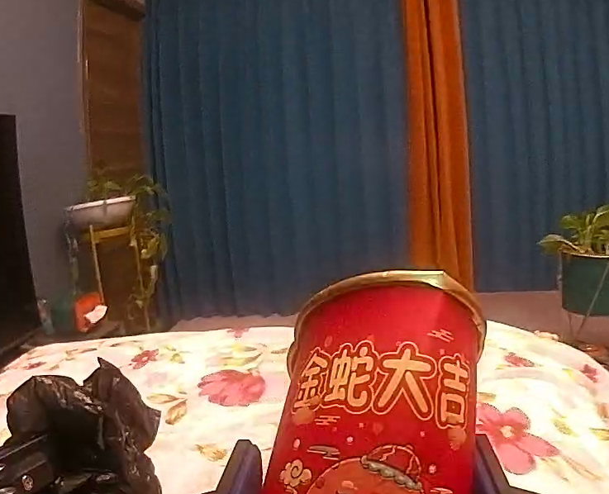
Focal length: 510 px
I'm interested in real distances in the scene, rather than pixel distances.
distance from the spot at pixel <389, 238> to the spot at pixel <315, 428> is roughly 308.0 cm
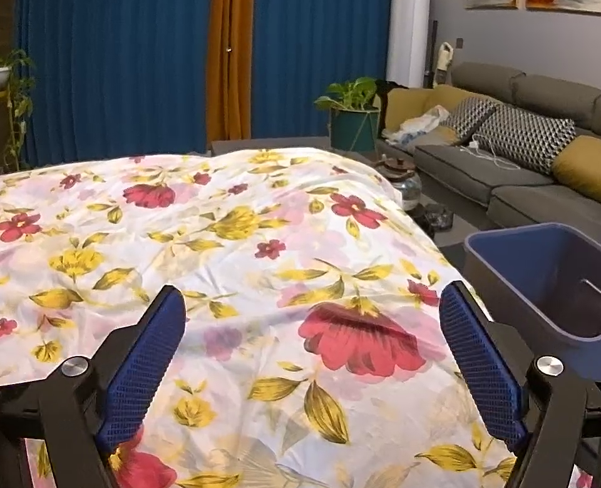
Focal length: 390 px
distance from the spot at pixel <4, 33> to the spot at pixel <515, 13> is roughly 393.0 cm
